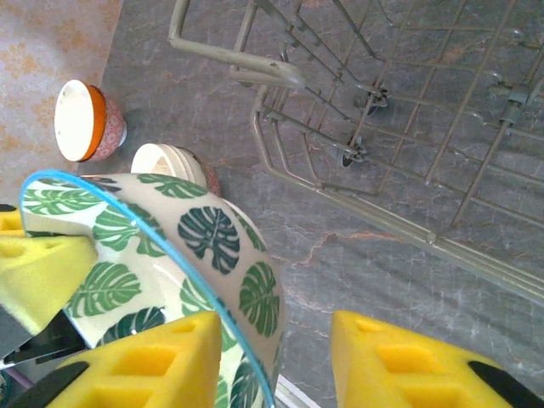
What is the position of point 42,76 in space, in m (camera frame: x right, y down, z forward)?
(-0.408, -0.220, 0.578)

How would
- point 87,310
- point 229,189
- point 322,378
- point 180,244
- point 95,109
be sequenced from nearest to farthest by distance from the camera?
1. point 180,244
2. point 87,310
3. point 322,378
4. point 229,189
5. point 95,109

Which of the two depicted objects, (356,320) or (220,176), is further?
(220,176)

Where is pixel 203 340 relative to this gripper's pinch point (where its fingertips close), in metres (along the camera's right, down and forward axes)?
(-0.017, -0.004, -0.019)

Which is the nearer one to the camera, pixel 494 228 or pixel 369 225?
pixel 494 228

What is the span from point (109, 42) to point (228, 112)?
39.4cm

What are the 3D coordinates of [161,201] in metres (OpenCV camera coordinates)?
(-0.032, 0.000, 0.094)

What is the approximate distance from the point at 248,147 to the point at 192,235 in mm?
321

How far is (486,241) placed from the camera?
0.27 metres

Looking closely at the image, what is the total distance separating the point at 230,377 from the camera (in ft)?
0.47

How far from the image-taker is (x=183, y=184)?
11.2cm

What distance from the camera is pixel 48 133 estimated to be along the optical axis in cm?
61.9

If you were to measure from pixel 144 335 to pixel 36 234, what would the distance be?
96mm

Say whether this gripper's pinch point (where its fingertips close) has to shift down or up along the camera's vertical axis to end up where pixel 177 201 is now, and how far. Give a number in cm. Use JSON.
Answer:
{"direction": "up", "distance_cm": 3.5}

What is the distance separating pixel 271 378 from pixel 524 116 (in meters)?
0.28

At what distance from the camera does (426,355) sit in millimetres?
69

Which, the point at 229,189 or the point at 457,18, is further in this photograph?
the point at 229,189

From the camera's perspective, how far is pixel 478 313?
10.54 inches

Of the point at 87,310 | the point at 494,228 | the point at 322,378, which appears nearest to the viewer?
the point at 87,310

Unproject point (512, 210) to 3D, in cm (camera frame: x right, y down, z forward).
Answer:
(17.5, 0.7, 24.3)

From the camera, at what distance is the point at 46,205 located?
126 mm

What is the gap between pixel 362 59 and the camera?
13.09 inches

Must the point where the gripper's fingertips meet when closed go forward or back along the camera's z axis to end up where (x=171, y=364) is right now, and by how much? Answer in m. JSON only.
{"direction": "back", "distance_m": 0.027}

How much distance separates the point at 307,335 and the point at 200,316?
11.37 inches

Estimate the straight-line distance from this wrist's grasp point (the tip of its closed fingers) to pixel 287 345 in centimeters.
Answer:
29.2

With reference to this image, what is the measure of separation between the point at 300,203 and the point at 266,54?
0.608 feet

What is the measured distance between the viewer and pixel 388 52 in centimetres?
31.9
